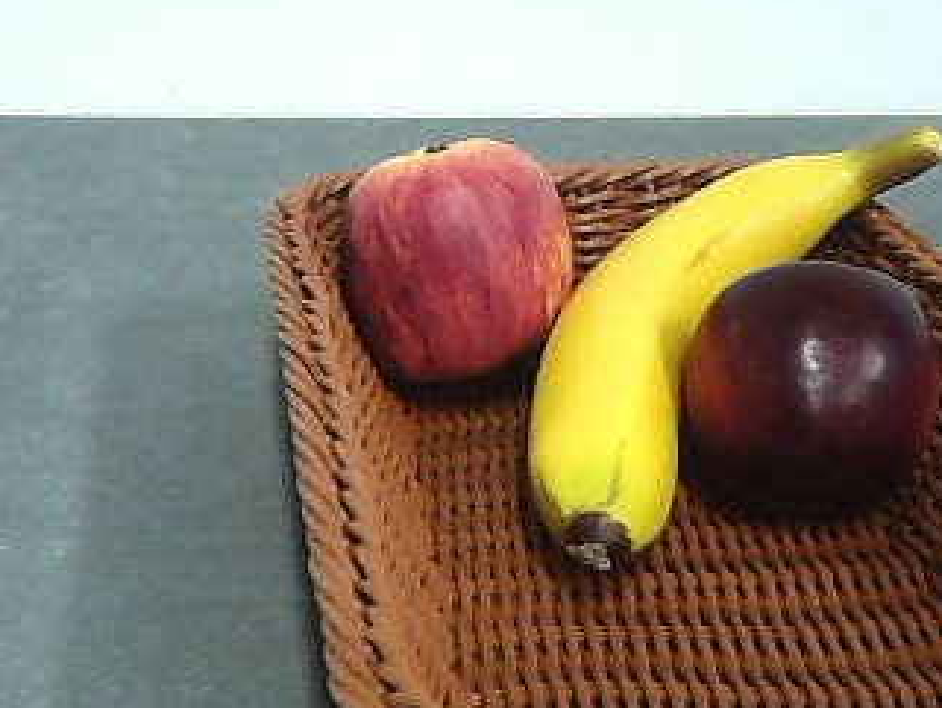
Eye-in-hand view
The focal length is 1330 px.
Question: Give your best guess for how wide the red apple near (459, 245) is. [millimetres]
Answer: 68

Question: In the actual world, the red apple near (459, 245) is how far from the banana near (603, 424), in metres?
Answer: 0.077

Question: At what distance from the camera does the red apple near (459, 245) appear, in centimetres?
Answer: 38.1

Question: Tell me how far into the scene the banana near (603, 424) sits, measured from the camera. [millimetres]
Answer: 338

